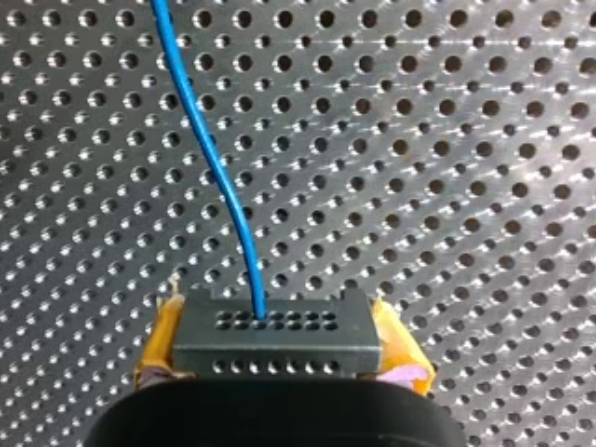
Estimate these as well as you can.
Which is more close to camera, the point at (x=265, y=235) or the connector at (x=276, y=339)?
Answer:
the connector at (x=276, y=339)
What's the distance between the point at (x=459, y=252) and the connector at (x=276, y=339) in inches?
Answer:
about 8.2 inches
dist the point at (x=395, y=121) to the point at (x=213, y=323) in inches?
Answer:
about 7.5 inches
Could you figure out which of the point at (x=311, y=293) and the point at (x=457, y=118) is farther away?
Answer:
the point at (x=311, y=293)
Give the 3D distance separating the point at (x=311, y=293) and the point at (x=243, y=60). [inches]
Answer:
about 5.3 inches
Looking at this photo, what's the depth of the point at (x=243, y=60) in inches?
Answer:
about 11.2 inches
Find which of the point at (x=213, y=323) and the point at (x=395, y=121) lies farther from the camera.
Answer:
the point at (x=395, y=121)
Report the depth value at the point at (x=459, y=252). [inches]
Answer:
about 12.0 inches
